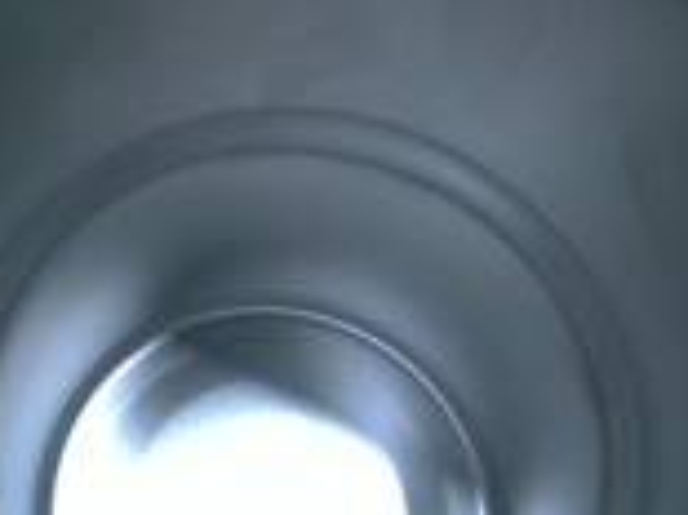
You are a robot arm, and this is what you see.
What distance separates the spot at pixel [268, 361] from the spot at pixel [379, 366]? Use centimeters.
1.4 centimeters
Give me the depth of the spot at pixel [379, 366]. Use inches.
4.9 inches
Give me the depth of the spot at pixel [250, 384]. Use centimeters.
12.4 centimeters
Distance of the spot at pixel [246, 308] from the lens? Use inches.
4.9 inches
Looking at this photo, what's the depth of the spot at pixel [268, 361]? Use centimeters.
12.5 centimeters
